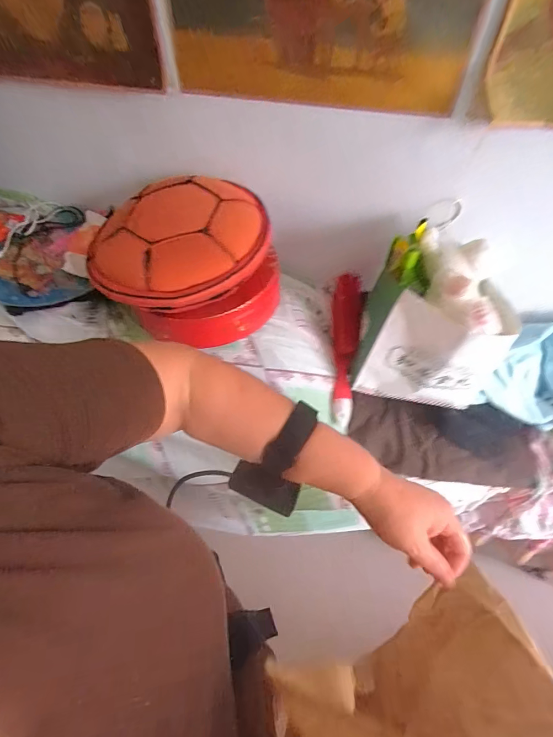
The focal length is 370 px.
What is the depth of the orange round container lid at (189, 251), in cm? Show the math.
Edge pixels: (90, 243), (271, 243)
Physical size across the line of sight: about 29.8 cm
Size in the image = 271 - 90 = 181 px
Distance from the camera = focal length * physical size / size in the image = 370 * 29.8 / 181 = 60.9 cm
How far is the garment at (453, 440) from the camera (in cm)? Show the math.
Edge pixels: (348, 432), (530, 449)
Physical size across the line of sight: about 36.7 cm
Size in the image = sqrt((530 - 348)^2 + (449 - 432)^2) = 183 px
Distance from the camera = focal length * physical size / size in the image = 370 * 36.7 / 183 = 74.2 cm
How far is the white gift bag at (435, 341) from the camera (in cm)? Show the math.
Edge pixels: (360, 340), (515, 340)
Physical size across the line of sight: about 26.5 cm
Size in the image = 515 - 360 = 155 px
Distance from the camera = focal length * physical size / size in the image = 370 * 26.5 / 155 = 63.3 cm
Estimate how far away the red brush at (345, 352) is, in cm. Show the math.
Edge pixels: (346, 273), (346, 431)
Physical size across the line of sight: about 30.8 cm
Size in the image = 431 - 273 = 158 px
Distance from the camera = focal length * physical size / size in the image = 370 * 30.8 / 158 = 72.1 cm
